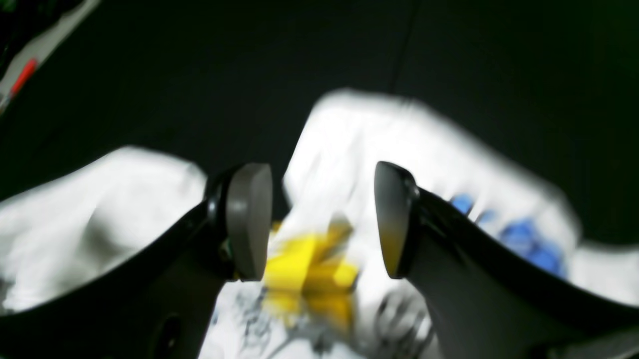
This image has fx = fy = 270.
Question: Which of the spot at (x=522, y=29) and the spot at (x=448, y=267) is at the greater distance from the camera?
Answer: spot at (x=522, y=29)

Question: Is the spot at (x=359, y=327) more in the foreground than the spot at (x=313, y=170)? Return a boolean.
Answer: True

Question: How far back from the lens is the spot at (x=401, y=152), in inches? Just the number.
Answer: 10.8

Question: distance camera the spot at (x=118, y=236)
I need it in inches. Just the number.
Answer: 11.1

